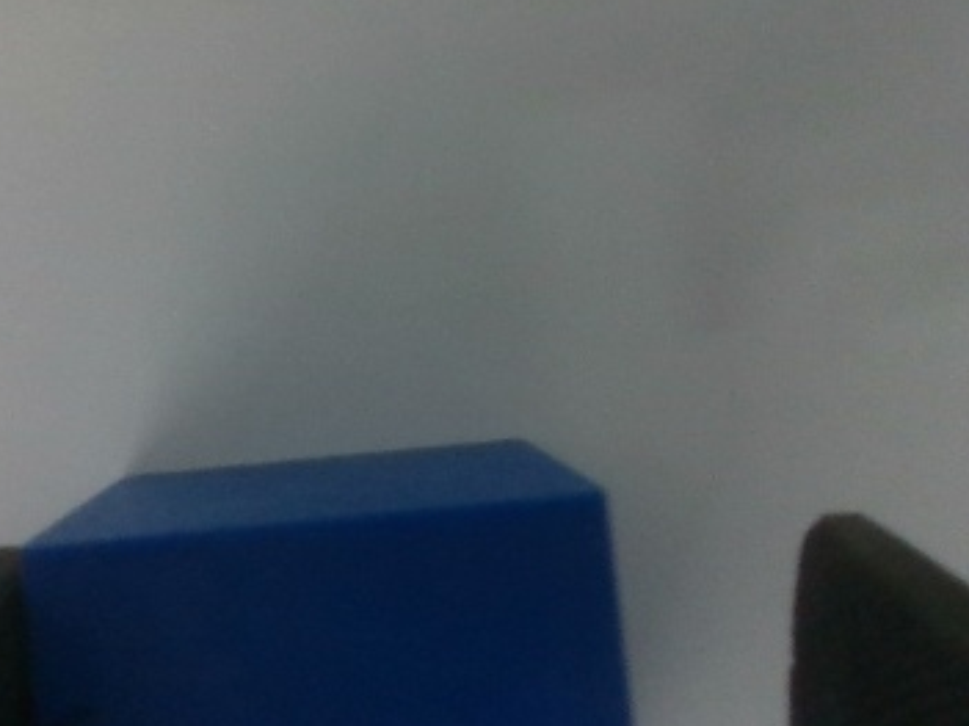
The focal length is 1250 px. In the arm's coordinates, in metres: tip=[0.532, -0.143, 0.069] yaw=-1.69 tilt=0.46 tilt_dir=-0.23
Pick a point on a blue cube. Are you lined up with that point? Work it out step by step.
Blue cube: pixel (327, 625)
Spot straight below the gripper: (450, 615)
Offset right in the picture ≈ -0.011 m
Offset up in the picture ≈ 0.001 m
Picture right, in the arm's axes = (cos(yaw), sin(yaw)) = (cos(-1.69), sin(-1.69)) = (-0.119, -0.993)
Picture up, in the arm's axes = (-sin(yaw), cos(yaw)) = (0.993, -0.119)
Move = offset right × picture right + offset up × picture up = -0.011 × (-0.119, -0.993) + 0.001 × (0.993, -0.119) = (0.002, 0.011) m
Target = tip + move = (0.532, -0.143) + (0.002, 0.011) = (0.534, -0.132) m
Length of the move = √(0.002² + 0.011²) = 0.011 m
Lined up (within 0.02 m)? 0.011 < 0.02, so yes
